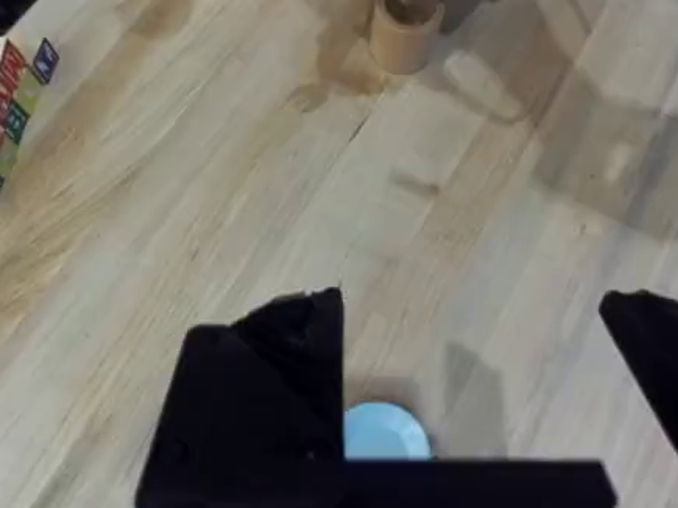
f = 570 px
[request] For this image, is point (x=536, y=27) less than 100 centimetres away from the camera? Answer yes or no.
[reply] yes
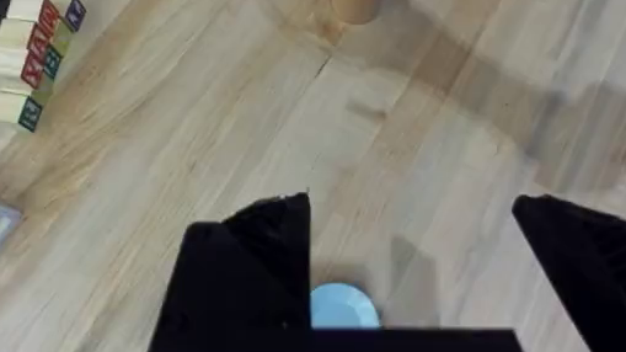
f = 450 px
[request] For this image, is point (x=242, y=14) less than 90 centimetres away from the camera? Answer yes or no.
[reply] yes
